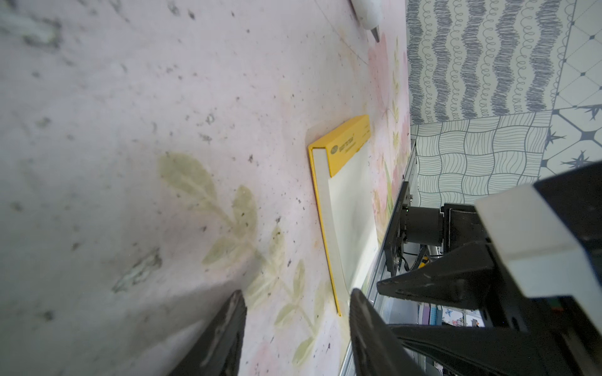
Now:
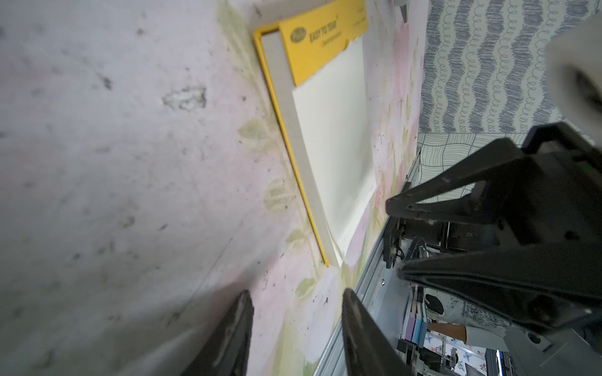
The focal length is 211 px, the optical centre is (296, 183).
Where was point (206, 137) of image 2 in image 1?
[169, 292]
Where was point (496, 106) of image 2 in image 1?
[487, 89]
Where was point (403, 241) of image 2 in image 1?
[405, 245]
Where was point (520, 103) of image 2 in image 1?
[511, 84]
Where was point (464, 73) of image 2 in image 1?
[451, 60]
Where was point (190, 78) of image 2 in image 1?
[143, 252]
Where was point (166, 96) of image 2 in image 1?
[119, 285]
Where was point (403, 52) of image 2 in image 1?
[382, 63]
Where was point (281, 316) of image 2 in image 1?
out of view
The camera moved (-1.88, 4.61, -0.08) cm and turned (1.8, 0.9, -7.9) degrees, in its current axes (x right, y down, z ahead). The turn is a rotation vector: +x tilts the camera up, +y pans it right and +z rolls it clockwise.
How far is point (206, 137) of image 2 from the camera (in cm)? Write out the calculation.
Same point in image 1: (169, 292)
Lens distortion: small, but non-square pixels can throw off triangulation
Depth by eye ≈ 7.2 cm
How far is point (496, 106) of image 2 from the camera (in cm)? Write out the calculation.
Same point in image 1: (487, 89)
Lens distortion: small, but non-square pixels can throw off triangulation
Depth by eye ≈ 49.9 cm
